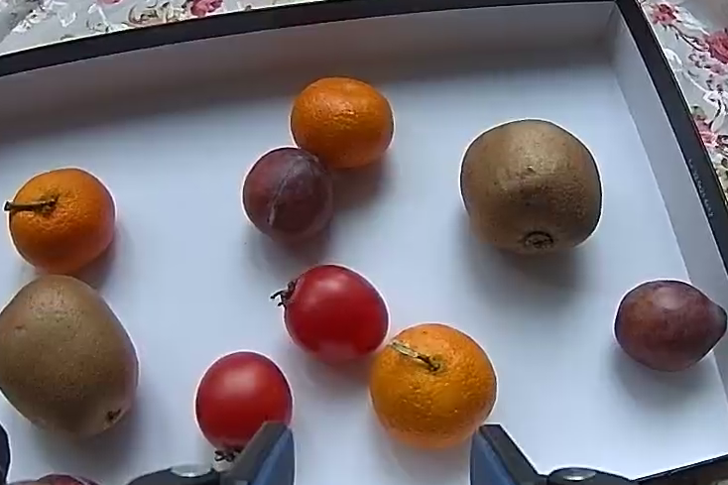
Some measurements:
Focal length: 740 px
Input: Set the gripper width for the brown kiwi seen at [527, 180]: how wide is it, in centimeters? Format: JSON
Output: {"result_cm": 5.3}
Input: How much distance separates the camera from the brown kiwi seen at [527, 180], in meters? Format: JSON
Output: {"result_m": 0.264}
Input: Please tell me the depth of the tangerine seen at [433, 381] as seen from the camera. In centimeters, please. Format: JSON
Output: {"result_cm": 24.2}
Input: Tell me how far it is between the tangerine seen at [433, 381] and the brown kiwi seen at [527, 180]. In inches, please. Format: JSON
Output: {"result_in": 3.2}
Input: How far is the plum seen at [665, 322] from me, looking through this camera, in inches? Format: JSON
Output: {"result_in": 10.3}
